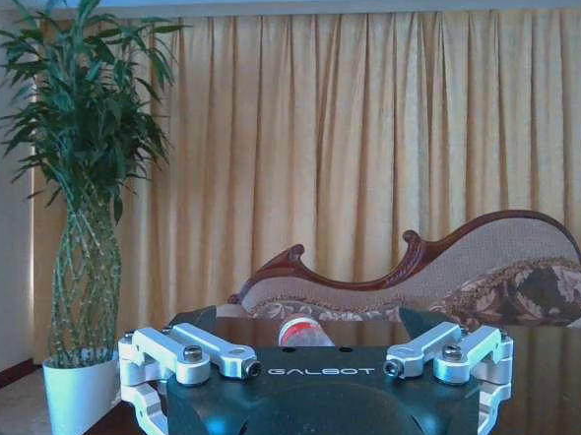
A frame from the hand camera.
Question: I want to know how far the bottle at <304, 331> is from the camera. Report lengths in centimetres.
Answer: 47.0 cm, roughly.

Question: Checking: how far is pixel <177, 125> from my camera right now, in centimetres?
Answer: Pixel <177, 125> sits about 254.1 cm away.

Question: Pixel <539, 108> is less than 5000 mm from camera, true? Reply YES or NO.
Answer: YES.

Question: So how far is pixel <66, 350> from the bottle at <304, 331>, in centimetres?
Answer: That's roughly 182.8 cm.

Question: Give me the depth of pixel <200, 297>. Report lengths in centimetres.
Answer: About 251.6 cm from the camera.

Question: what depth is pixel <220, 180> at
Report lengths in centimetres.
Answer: Its depth is about 252.0 cm.

